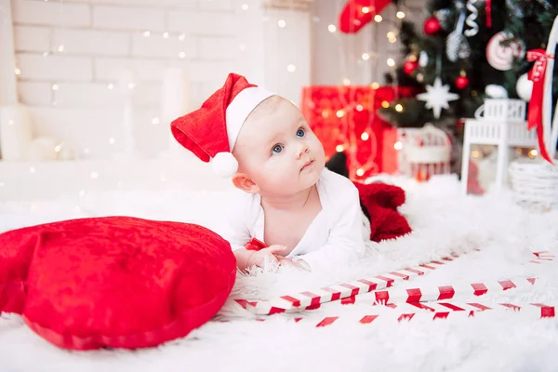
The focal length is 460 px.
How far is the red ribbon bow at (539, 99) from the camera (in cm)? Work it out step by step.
Edge pixels: (542, 49), (543, 158)
Physical size ≈ 30.4 cm
Size in the image = √((543 − 542)² + (158 − 49)²) = 109 px
Distance = focal length × physical size ÷ size in the image = 460 × 30.4 ÷ 109 = 128.3 cm
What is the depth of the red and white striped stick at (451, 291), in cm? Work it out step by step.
Edge pixels: (342, 299), (535, 283)
Physical size ≈ 31.4 cm
Size in the image = √((535 − 342)² + (299 − 283)²) = 194 px
Distance = focal length × physical size ÷ size in the image = 460 × 31.4 ÷ 194 = 74.5 cm
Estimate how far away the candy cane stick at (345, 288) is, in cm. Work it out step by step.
Edge pixels: (235, 303), (457, 257)
Physical size ≈ 35.1 cm
Size in the image = √((457 − 235)² + (303 − 257)²) = 227 px
Distance = focal length × physical size ÷ size in the image = 460 × 35.1 ÷ 227 = 71.1 cm
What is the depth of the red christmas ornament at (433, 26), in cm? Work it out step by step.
Edge pixels: (432, 15), (432, 35)
Physical size ≈ 8.4 cm
Size in the image = 35 − 15 = 20 px
Distance = focal length × physical size ÷ size in the image = 460 × 8.4 ÷ 20 = 193.2 cm
